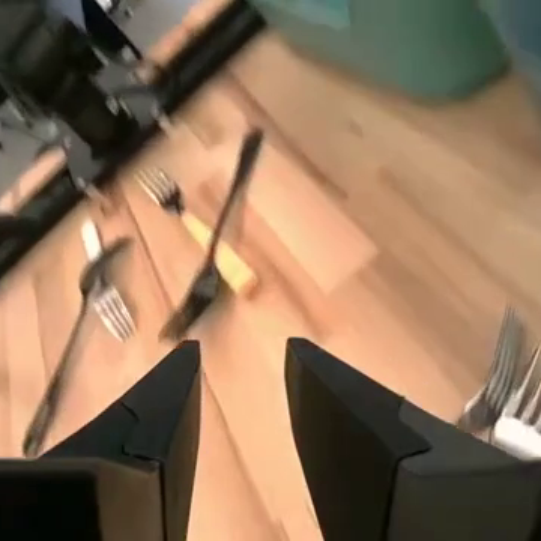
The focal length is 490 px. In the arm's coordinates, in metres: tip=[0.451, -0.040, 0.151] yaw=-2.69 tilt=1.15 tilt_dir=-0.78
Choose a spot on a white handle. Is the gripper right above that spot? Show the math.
White handle: at (90, 233)
Spot straight below the gripper: (444, 503)
Error right in the image ≈ -0.259 m
Error up in the image ≈ 0.291 m
Image right, in the arm's axes = (cos(yaw), sin(yaw)) = (cos(-2.69), sin(-2.69)) = (-0.900, -0.436)
Image up, in the arm's axes = (-sin(yaw), cos(yaw)) = (0.436, -0.900)
Move = error right × image right + error up × image up = -0.259 × (-0.900, -0.436) + 0.291 × (0.436, -0.900) = (0.360, -0.149) m
Target = tip + move = (0.451, -0.040) + (0.360, -0.149) = (0.811, -0.189) m
Length of the move = √(0.360² + (-0.149)²) = 0.390 m
Lined up (within 0.02 m)? 0.390 ≥ 0.02, so no
